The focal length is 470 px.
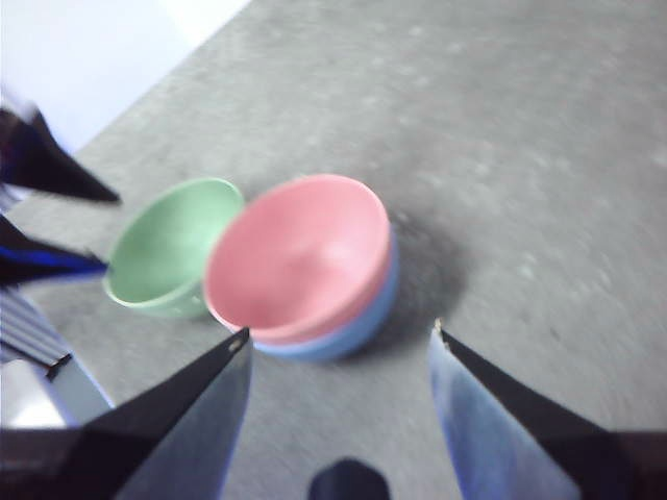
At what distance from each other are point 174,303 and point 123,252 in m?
0.113

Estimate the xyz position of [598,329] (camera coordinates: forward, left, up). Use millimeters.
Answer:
(326, -177, -56)

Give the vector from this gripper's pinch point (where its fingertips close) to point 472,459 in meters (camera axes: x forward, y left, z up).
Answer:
(-0.032, -0.028, -0.020)

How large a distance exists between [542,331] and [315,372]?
0.578 ft

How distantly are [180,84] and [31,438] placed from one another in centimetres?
82.0

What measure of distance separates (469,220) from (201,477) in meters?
0.361

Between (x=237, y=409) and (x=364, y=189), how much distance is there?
24.9 cm

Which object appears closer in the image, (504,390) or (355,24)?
(504,390)

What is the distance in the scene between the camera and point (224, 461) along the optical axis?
11.0 cm

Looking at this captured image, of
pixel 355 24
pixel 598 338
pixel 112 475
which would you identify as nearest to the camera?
pixel 112 475

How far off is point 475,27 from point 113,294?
519 millimetres

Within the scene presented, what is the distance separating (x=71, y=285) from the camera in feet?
1.841

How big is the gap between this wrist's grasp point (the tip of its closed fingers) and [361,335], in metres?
0.182

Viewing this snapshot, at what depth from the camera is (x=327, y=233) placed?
0.407 meters

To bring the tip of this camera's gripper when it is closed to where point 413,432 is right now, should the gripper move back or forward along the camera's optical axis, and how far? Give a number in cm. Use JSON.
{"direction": "forward", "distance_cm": 19.6}

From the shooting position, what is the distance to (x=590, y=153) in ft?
1.367

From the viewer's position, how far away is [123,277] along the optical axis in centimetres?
45.0

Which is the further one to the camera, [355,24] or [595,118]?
[355,24]

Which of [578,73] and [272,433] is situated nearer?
[272,433]

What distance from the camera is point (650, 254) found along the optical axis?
34.5cm

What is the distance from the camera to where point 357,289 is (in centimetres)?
29.2

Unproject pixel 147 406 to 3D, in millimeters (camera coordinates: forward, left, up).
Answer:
(86, 35, -29)

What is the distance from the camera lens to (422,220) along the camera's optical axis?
1.436ft

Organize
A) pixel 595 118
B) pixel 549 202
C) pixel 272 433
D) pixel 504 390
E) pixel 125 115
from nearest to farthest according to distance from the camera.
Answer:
pixel 504 390, pixel 272 433, pixel 549 202, pixel 595 118, pixel 125 115

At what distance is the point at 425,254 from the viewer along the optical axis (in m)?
0.413

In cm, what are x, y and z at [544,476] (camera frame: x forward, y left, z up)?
(7.5, -3.2, -3.6)

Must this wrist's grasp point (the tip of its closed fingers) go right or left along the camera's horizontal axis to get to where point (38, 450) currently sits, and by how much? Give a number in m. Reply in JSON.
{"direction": "left", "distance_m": 0.035}
